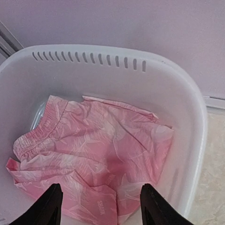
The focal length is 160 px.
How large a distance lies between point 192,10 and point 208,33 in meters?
0.04

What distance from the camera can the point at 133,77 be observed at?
0.21m

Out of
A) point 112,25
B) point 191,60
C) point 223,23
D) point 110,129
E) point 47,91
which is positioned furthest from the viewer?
point 47,91

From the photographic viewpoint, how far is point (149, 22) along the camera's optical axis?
17.7 cm

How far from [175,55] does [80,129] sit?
0.21 meters

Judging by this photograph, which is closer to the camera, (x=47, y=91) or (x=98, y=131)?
(x=98, y=131)

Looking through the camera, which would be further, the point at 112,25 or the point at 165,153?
the point at 165,153

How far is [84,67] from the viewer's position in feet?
0.74

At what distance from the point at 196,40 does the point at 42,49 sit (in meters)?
0.23

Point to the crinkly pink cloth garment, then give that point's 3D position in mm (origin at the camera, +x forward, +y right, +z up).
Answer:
(92, 154), at (277, -35, -76)

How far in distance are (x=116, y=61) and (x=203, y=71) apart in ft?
0.51

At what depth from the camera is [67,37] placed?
0.23 m

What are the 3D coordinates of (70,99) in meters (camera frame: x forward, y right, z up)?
(0.325, -0.089, 0.027)

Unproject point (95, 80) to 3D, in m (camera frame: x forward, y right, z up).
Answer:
(0.253, -0.027, 0.051)

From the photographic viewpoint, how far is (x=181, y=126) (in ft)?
0.66

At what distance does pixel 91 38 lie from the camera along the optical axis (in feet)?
0.74

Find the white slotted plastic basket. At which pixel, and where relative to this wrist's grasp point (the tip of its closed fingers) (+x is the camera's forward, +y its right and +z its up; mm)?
(92, 51), offset (107, -19, 132)

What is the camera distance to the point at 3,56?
0.26 m

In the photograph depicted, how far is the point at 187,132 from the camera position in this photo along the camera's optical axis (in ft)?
0.59
